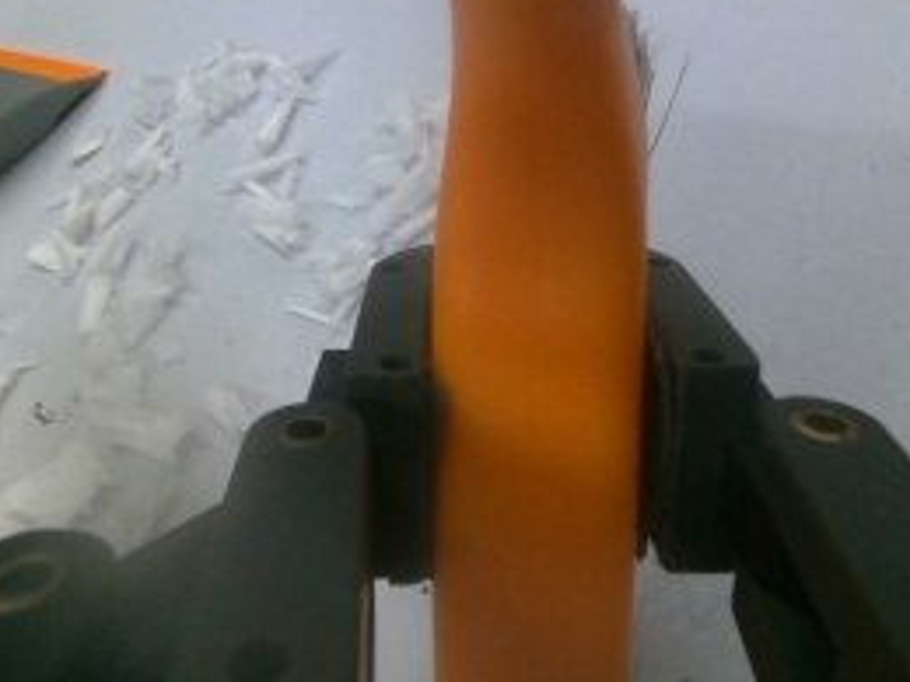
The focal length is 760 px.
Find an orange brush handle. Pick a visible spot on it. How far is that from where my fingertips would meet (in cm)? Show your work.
Where the fingertips would meet: at (510, 305), depth ≈ 11.2 cm
Orange brush handle: at (540, 243), depth ≈ 8.0 cm
Forward = object depth - fingertip depth = 8.0 - 11.2 = -3.2 cm
Right of the fingertips ≈ 0.1 cm
Down from the fingertips ≈ -0.8 cm
Distance = √(forward² + right² + down²) = √((-3.2)² + 0.1² + (-0.8)²) = 3.3 cm
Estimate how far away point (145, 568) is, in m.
0.062
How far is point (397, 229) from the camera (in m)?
0.255
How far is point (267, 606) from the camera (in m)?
0.050
